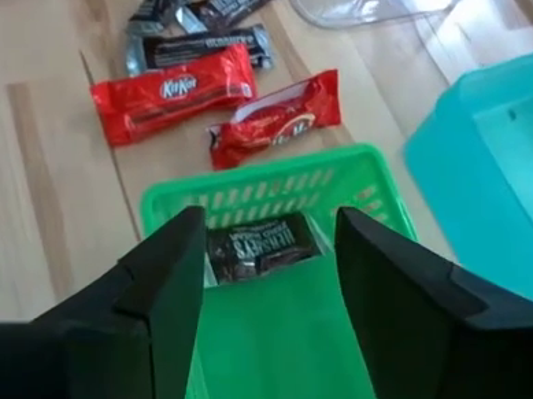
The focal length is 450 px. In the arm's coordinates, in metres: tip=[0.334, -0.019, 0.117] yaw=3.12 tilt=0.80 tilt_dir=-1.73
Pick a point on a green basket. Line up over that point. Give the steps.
Green basket: pixel (281, 322)
Where the gripper would land: (225, 298)
Offset right in the picture: about 0.029 m
Offset up in the picture: about -0.011 m
Picture right, in the arm's axes = (cos(yaw), sin(yaw)) = (cos(3.12), sin(3.12)) = (-1.000, 0.022)
Picture up, in the arm's axes = (-sin(yaw), cos(yaw)) = (-0.022, -1.000)
Move = offset right * picture right + offset up * picture up = 0.029 * (-1.000, 0.022) + (-0.011) * (-0.022, -1.000) = (-0.029, 0.012) m
New position = tip + move = (0.334, -0.019) + (-0.029, 0.012) = (0.305, -0.007) m
Length of the move = sqrt((-0.029)^2 + 0.012^2) = 0.031 m
Already lined up (within 0.02 m)? 0.031 >= 0.02, so no
